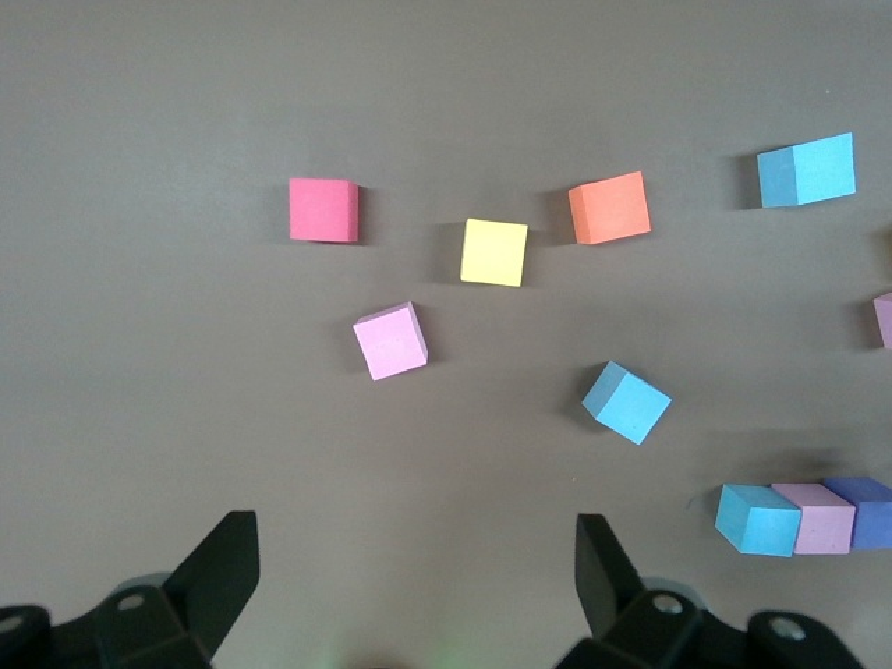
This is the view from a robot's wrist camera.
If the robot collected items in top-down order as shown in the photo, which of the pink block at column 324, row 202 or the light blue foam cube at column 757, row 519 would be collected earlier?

the pink block

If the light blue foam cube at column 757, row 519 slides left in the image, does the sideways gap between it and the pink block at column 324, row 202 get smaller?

yes

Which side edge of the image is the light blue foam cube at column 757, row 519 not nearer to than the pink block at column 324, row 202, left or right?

left

